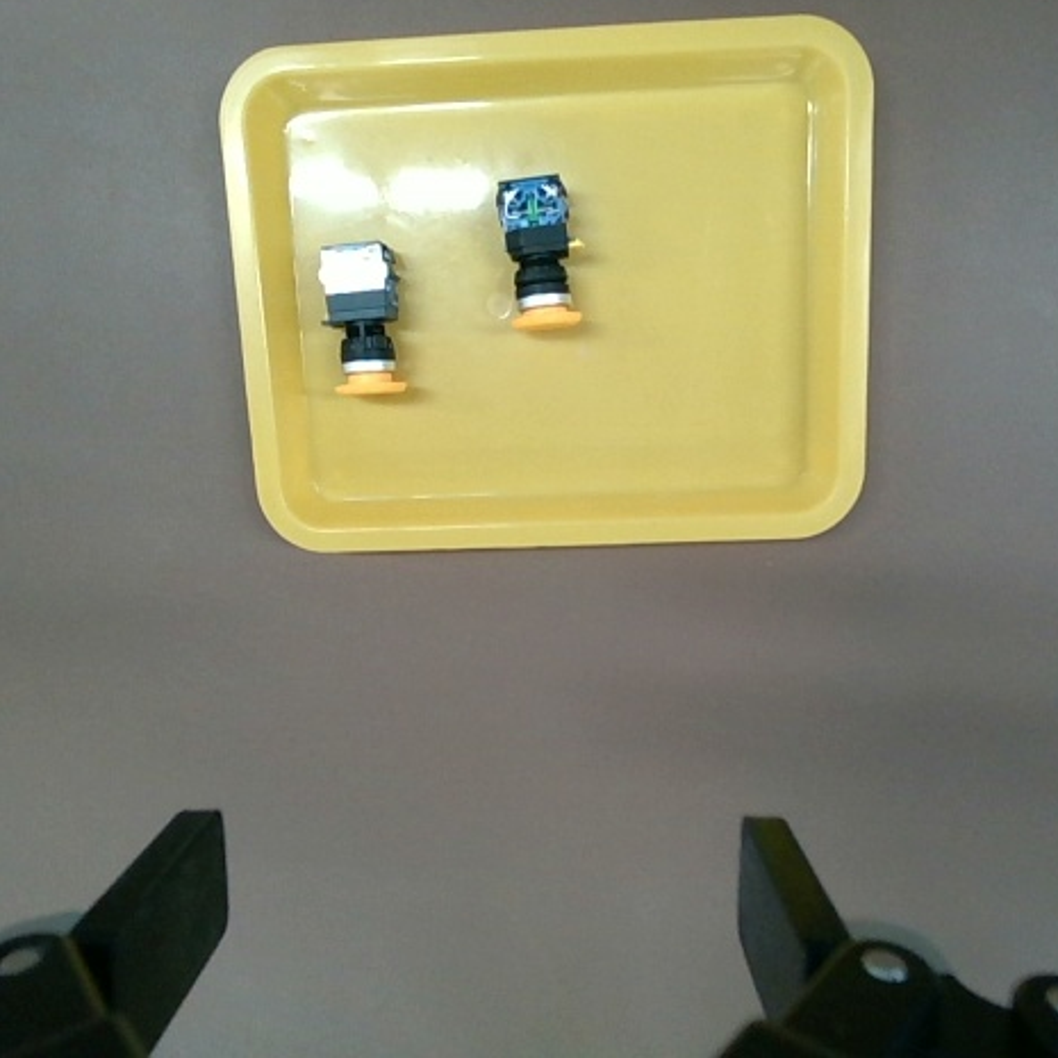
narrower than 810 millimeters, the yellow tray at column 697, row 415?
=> Yes
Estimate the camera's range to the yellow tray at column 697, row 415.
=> 50.2 centimeters
